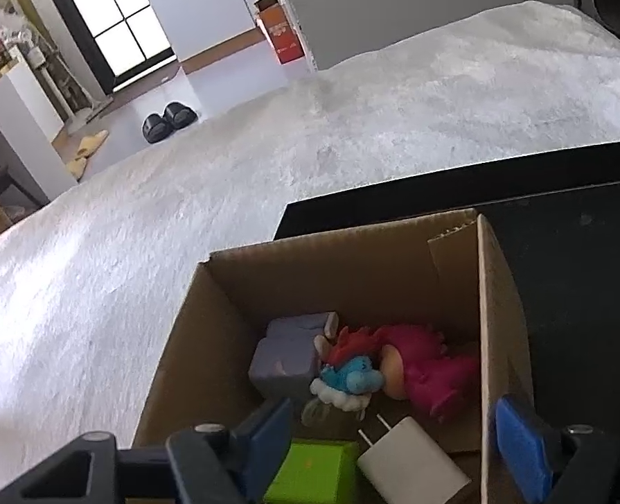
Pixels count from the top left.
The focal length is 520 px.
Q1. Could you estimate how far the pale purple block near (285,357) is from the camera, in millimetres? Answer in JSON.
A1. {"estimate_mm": 265}

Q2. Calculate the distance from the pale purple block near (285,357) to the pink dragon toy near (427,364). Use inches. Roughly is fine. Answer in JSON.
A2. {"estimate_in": 3}

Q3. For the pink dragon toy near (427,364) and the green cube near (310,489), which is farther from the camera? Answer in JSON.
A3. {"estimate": "pink dragon toy"}

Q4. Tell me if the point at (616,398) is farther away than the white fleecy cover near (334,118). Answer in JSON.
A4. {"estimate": false}

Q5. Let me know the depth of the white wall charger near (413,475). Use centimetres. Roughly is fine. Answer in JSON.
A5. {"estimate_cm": 21}

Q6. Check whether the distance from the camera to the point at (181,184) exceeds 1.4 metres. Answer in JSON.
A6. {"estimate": false}

